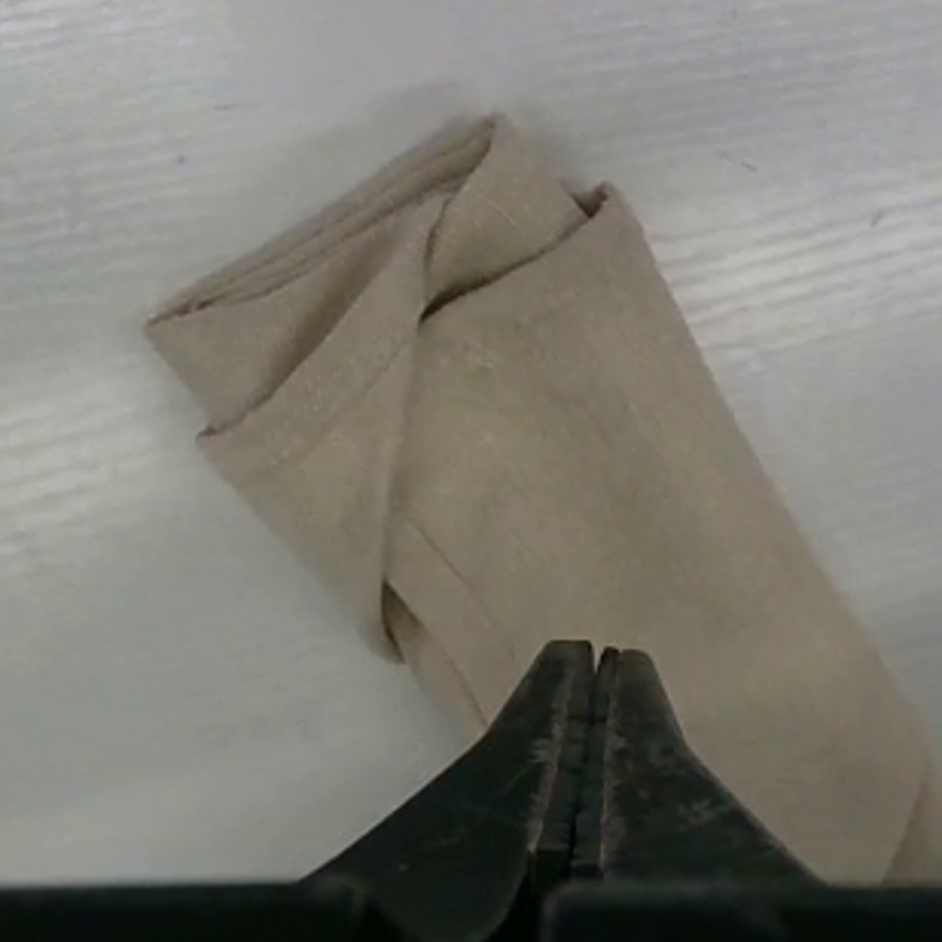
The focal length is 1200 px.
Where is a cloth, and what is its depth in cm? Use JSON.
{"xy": [458, 394], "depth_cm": 21.3}
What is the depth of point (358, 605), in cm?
22.4
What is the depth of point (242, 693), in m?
0.245
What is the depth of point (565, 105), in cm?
21.0
